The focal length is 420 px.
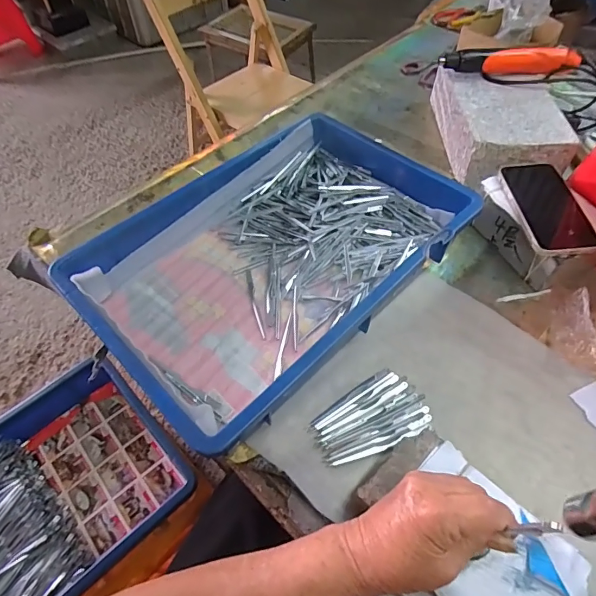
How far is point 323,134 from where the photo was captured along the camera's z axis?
1.997ft

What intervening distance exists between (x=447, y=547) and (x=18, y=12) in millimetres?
2067

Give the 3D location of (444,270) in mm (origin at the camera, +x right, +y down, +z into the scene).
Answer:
(185, -35, 534)

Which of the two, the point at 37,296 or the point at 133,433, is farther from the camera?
the point at 37,296

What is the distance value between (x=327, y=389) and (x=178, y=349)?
17.1cm

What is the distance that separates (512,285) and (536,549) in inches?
12.04

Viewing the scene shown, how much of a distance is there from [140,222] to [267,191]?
177 millimetres

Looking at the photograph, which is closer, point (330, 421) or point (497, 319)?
point (330, 421)

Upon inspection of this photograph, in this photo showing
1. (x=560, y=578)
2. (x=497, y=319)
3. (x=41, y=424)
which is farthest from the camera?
(x=41, y=424)

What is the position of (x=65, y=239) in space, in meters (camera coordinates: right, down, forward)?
(-0.307, -0.077, 0.558)

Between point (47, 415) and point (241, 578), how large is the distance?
1.781 feet

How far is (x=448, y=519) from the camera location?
258 mm

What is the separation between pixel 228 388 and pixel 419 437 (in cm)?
19.4

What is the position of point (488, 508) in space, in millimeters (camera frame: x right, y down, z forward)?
(120, 132, 265)

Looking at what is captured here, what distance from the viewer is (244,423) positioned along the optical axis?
13.88 inches

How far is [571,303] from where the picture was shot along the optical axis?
480 mm

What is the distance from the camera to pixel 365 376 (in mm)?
447

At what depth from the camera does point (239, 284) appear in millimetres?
520

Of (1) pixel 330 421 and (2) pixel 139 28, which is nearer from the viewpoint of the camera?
(1) pixel 330 421

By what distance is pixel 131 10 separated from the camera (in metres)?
1.589

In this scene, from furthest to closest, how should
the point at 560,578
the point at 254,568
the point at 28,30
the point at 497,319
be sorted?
the point at 28,30, the point at 497,319, the point at 560,578, the point at 254,568

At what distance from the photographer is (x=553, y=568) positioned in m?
0.309

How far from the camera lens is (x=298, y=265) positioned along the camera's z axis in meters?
0.528
